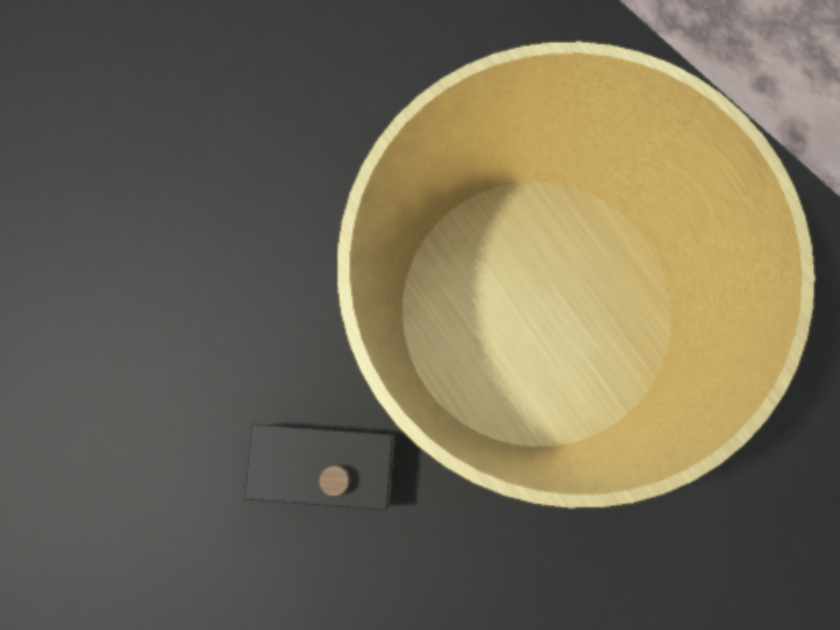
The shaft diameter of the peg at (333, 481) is 0.012 metres.
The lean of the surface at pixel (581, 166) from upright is 12°.
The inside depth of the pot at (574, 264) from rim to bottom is 0.101 metres.
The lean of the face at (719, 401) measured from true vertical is 7°.
